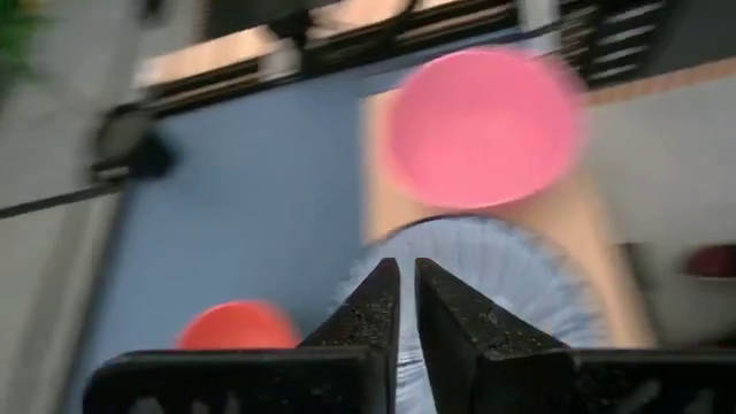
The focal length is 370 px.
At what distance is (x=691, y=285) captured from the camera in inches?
44.99

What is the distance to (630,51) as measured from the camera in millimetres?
654

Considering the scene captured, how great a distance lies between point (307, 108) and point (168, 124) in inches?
12.71

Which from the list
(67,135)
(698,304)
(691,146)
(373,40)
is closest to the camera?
(373,40)

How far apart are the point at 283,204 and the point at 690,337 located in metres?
1.244

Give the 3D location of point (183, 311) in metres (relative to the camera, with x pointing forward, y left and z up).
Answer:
(0.555, 0.281, -0.150)

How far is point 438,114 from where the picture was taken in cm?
33.7

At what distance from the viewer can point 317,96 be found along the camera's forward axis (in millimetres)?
695

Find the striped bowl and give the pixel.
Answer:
[505, 276]

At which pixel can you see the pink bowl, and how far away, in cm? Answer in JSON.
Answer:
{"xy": [481, 127], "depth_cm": 33.9}

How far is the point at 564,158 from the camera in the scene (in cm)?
26.2

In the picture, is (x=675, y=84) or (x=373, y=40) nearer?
(x=373, y=40)

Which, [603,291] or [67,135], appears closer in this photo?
[603,291]

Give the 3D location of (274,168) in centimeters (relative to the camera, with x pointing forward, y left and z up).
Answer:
(64.0, 16.6, 7.3)

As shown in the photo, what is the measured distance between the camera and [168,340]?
0.538 m

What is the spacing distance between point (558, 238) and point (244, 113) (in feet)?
2.049

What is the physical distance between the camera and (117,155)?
2.064 ft

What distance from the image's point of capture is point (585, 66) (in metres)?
0.686

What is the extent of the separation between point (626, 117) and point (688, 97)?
0.772ft
